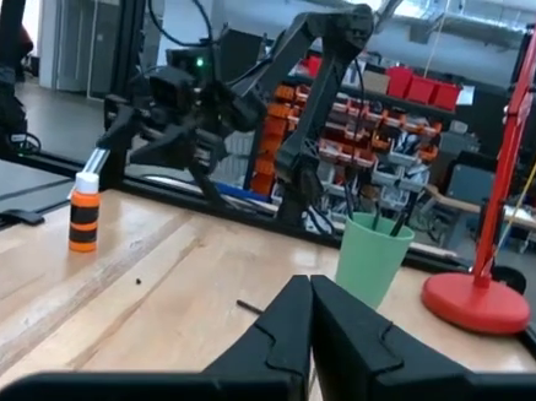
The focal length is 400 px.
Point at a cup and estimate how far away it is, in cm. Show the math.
Pixel: (372, 253)
Opposite edges: (342, 243), (396, 270)
Size in the image = sqrt((396 - 342)**2 + (270 - 243)**2) = 60 px
Physical size ~ 7.3 cm
Distance from the camera = focal length * physical size / size in the image = 400 * 7.3 / 60 = 48.7 cm
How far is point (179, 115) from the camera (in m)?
0.531
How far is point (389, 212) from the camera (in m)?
2.274
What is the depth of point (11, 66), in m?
0.741
